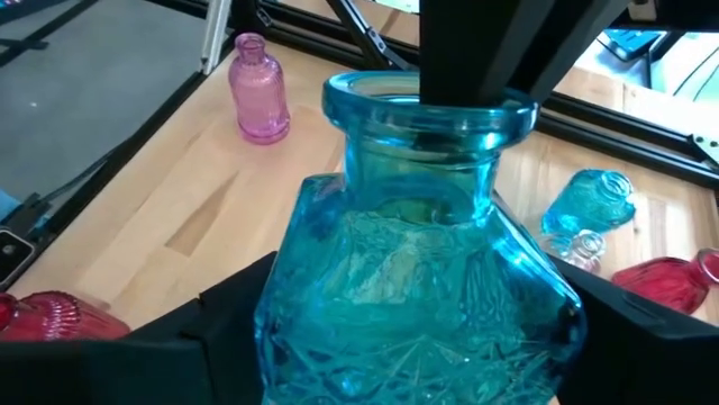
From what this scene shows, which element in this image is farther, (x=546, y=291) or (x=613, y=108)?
(x=613, y=108)

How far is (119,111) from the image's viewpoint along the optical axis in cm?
148.7

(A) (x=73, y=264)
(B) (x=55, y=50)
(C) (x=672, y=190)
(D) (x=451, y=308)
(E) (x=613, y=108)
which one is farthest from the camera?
(B) (x=55, y=50)

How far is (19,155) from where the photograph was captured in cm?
133.8

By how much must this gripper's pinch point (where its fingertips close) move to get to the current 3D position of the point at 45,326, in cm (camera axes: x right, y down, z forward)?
(-22.7, 6.5, 13.3)

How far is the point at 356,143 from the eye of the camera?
71mm

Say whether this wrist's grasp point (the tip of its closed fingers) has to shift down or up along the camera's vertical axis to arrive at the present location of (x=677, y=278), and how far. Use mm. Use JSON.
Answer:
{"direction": "down", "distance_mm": 53}

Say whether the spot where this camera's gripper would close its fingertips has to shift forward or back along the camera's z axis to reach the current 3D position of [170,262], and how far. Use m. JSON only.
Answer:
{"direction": "forward", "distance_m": 0.266}

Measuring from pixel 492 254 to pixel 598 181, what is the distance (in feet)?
1.21

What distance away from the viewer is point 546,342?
7.1 centimetres

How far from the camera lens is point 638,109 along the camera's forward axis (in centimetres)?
57.4

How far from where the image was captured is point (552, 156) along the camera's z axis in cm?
51.0

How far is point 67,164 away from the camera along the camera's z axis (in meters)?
1.34

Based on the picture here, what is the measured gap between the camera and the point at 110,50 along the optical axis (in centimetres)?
166.8

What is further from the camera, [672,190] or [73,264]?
[672,190]

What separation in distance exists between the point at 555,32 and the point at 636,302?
0.06m

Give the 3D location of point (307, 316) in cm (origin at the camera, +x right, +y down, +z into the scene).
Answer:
(-1.1, 2.2, 6.9)

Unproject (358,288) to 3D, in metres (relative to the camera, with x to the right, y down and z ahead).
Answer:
(-0.002, 0.016, 0.069)

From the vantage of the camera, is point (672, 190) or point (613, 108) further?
point (613, 108)

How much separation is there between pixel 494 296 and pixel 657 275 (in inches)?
15.31

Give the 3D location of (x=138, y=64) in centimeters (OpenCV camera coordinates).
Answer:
(-103.8, -62.4, 163.9)

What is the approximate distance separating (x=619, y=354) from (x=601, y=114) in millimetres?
580

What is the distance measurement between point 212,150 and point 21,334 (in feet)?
0.88

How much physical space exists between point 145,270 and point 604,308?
1.334 ft

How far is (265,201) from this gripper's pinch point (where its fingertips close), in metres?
0.34

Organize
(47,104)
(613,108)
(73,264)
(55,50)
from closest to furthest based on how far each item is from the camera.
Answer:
(73,264), (613,108), (47,104), (55,50)

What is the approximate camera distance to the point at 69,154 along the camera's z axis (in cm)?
136.0
